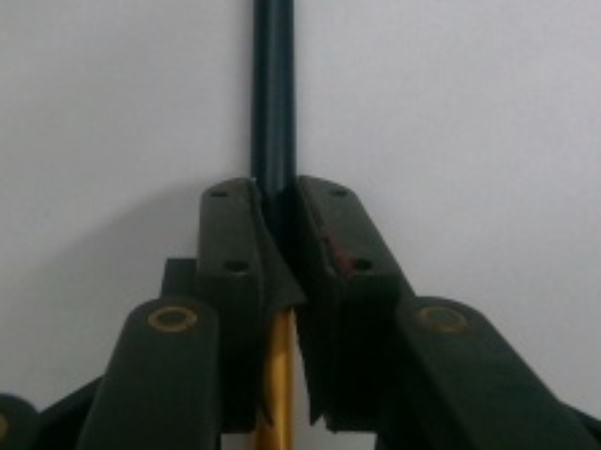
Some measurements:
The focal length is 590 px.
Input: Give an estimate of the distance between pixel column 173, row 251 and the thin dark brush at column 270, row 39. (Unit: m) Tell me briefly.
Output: Roughly 0.043 m in a straight line.
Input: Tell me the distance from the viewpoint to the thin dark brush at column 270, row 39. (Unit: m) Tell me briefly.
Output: 0.105 m, roughly.
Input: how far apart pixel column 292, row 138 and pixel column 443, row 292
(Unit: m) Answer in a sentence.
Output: It's about 0.041 m.
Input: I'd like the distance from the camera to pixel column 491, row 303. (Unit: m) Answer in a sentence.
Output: I'd say 0.119 m.
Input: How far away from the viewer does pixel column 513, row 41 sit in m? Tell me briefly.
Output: 0.116 m from the camera.
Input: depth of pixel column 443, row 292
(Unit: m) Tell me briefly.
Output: Looks like 0.117 m.
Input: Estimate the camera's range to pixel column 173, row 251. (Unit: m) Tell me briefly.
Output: Estimated at 0.105 m.
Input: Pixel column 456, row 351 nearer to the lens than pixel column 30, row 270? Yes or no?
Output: yes
